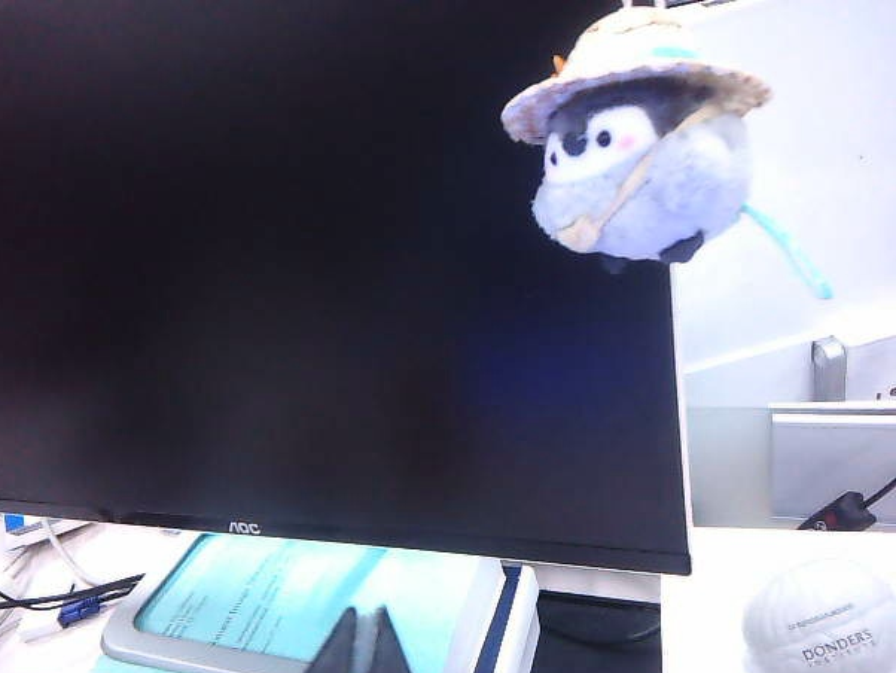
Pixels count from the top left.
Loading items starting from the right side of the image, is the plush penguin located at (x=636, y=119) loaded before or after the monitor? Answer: Before
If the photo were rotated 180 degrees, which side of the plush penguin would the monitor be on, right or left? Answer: Right
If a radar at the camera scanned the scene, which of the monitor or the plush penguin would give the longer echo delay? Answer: The monitor
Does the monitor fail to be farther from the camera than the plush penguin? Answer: No
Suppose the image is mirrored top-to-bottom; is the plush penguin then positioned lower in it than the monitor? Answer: Yes
